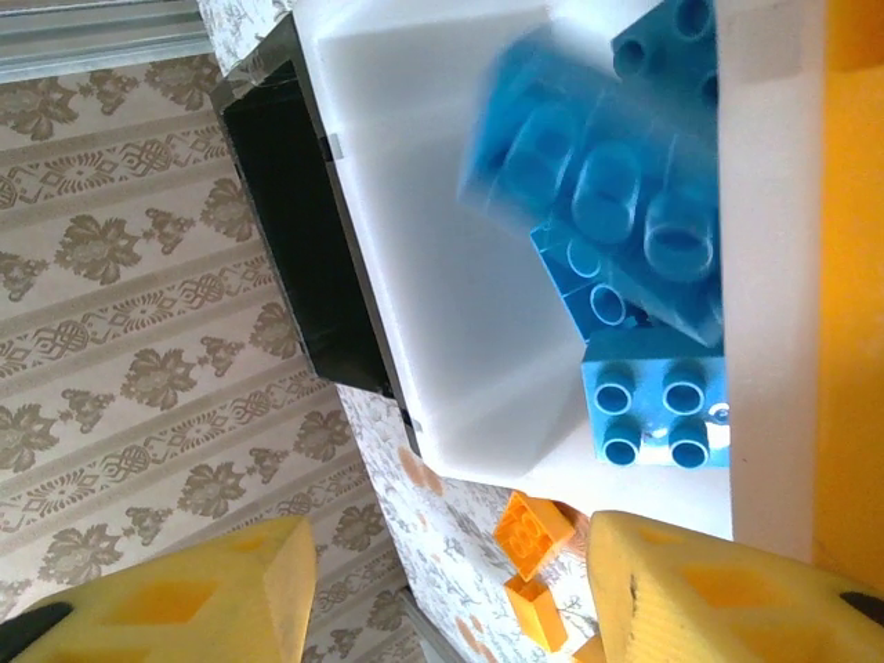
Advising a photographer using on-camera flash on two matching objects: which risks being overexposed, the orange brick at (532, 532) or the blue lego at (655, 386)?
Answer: the blue lego
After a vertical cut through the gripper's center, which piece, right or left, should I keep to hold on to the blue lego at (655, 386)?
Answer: right
